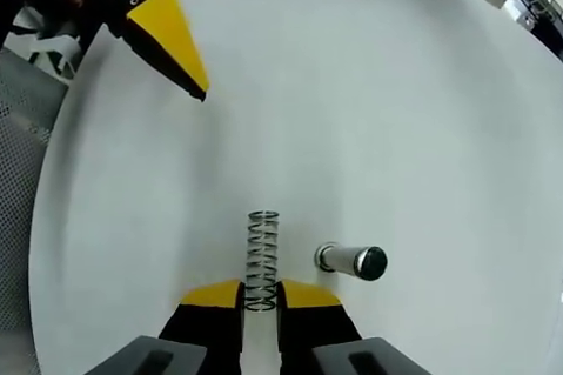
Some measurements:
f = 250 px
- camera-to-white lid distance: No white lid in this image
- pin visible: Yes
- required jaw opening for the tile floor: No tile floor in view
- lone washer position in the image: No lone washer in this image
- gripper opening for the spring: 1.5 centimetres
